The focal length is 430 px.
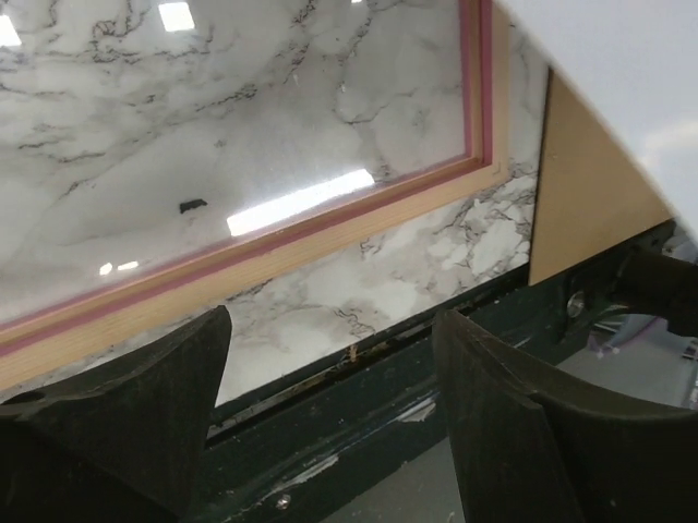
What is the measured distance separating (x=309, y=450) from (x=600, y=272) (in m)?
0.340

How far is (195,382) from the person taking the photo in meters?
0.115

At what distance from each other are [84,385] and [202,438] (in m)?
0.049

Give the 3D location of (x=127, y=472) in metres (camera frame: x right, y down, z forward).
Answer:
(-0.042, 0.039, 0.079)

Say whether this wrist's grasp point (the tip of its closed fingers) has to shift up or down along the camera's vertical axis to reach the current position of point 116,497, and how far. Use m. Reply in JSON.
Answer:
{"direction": "down", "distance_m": 0.023}

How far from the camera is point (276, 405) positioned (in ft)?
0.950

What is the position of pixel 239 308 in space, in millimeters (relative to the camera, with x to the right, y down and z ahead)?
(-64, 24, 245)

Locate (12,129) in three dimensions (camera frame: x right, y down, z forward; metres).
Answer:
(-0.132, -0.054, 0.165)

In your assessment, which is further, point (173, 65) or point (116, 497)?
point (173, 65)

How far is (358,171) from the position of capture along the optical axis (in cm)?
25.5

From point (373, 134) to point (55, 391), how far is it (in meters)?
0.212

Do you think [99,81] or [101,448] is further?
[99,81]

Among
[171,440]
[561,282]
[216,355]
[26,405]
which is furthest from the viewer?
[561,282]

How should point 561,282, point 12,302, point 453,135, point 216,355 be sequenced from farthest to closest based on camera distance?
point 561,282 > point 453,135 > point 12,302 > point 216,355

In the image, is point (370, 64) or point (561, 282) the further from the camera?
point (561, 282)

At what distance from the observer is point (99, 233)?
19.3 centimetres

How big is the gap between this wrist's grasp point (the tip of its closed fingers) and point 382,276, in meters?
0.147

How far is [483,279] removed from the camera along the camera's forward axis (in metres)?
0.354

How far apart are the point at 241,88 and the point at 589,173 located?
31.8 centimetres

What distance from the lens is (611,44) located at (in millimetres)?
102

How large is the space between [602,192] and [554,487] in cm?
40.7

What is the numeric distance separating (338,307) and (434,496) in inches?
10.54

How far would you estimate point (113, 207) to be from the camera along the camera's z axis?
0.193 metres

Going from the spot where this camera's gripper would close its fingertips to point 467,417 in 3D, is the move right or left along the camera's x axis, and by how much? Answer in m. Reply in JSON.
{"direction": "right", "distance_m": 0.036}

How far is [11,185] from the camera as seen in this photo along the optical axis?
171mm

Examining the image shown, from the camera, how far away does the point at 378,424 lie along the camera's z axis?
0.344m

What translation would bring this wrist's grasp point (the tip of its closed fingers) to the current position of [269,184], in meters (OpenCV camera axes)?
(-0.037, -0.063, 0.079)
